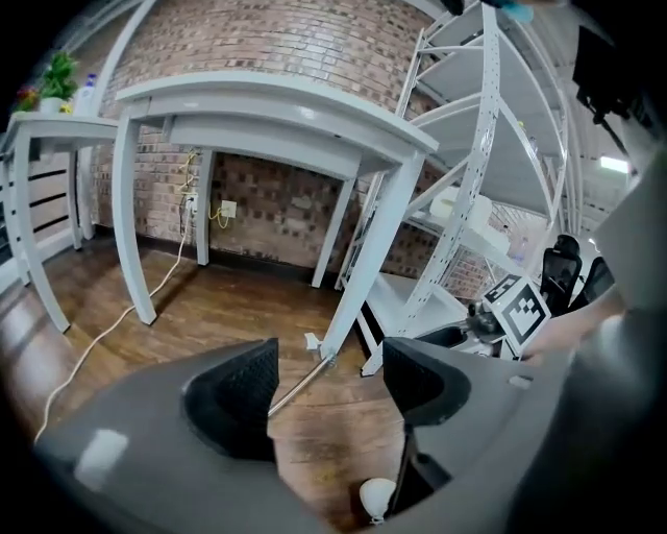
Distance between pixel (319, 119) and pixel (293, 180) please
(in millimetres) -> 588 mm.
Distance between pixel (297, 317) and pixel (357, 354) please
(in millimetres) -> 327 mm.
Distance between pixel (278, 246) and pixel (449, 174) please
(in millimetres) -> 875 mm.
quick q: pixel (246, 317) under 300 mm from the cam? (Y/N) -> N.
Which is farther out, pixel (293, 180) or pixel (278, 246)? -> Pixel (278, 246).
